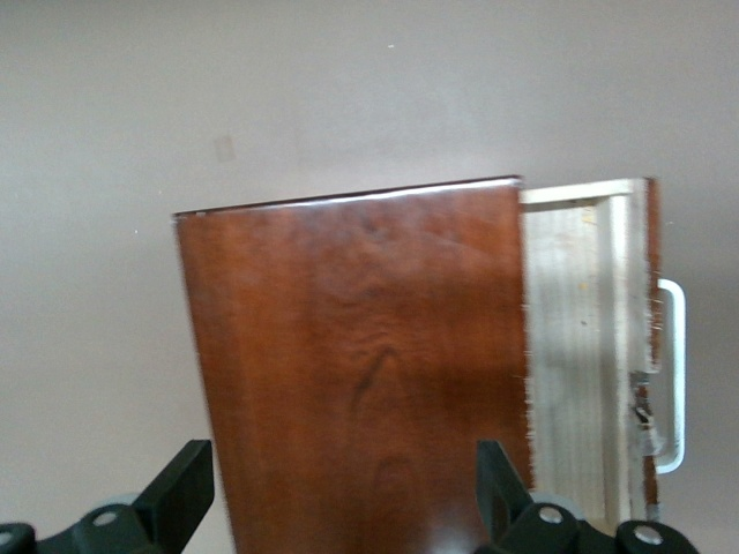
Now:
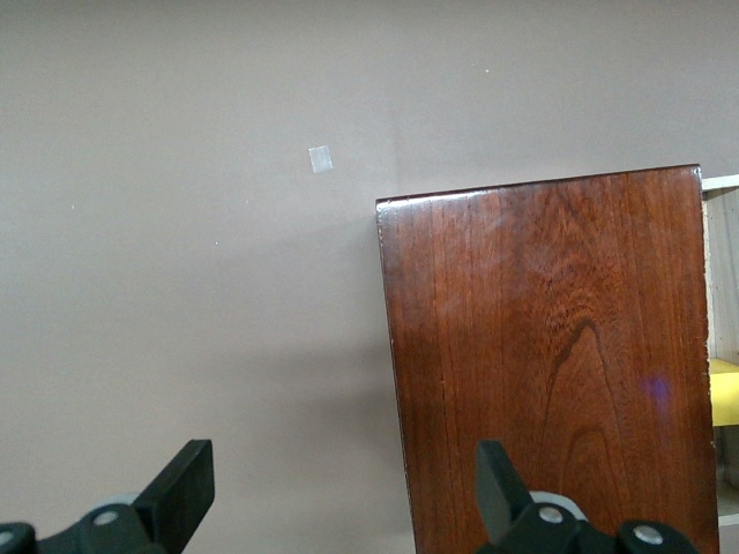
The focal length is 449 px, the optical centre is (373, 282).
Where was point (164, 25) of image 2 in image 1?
[76, 15]
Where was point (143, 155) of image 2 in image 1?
[70, 146]
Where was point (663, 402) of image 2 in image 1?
[476, 441]
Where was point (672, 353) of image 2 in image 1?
[486, 391]
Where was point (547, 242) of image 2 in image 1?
[343, 263]
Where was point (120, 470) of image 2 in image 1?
[75, 428]
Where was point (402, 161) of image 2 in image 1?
[303, 149]
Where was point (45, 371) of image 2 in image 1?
[11, 338]
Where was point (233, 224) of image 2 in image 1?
[150, 213]
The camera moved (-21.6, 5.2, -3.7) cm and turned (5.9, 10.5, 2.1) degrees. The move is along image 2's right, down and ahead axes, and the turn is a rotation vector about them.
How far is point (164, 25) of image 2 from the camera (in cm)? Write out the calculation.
Same point in image 1: (76, 15)
Lens distortion: small
Without the rotation = (76, 15) rotated by (-5.9, -10.5, -2.1) degrees = (-48, 53)
Parallax in x = -48 - 164 = -212 px
Pixels from centre = -48 - 373 = -421 px
Depth = (focal length × move right - pixels from centre × move ahead) / parallax = (449 × (-21.6) - (-421) × (-3.7)) / (-212) = (-9698.4 - 1557.7) / (-212) = -11256.1 / (-212) = 53.1 cm
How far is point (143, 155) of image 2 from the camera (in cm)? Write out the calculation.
Same point in image 1: (70, 146)
Lens distortion: small
Without the rotation = (70, 146) rotated by (-5.9, -10.5, -2.1) degrees = (-62, 192)
Parallax in x = -62 - 143 = -205 px
Pixels from centre = -62 - 373 = -435 px
Depth = (focal length × move right - pixels from centre × move ahead) / parallax = (449 × (-21.6) - (-435) × (-3.7)) / (-205) = (-9698.4 - 1609.5) / (-205) = -11307.9 / (-205) = 55.2 cm
